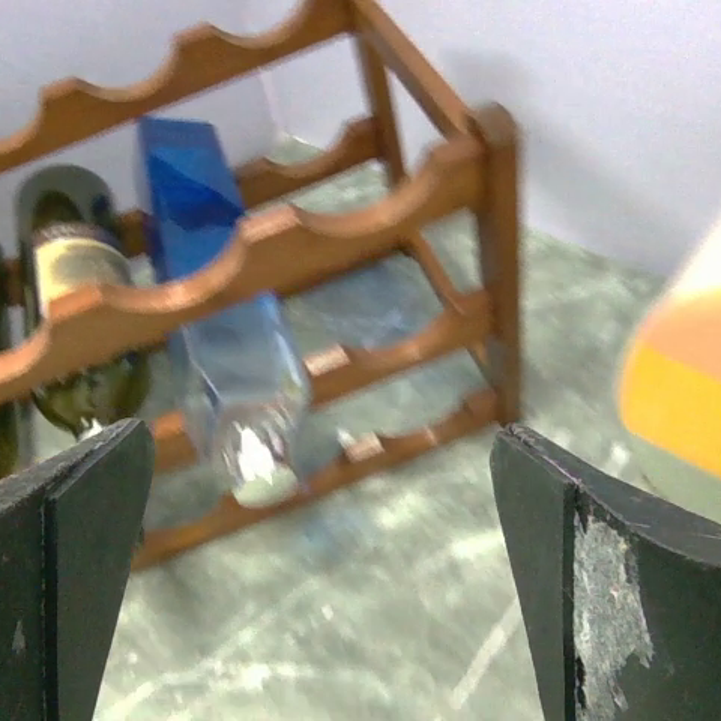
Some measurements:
Question: Which direction of camera yaw, right or left, would bring the labelled bottle seen at x=66, y=218 closer to the middle of the image?
Answer: Left

Question: If the labelled bottle seen at x=66, y=218 switched sides relative to the gripper, would it end up on the camera's right?
Answer: Yes

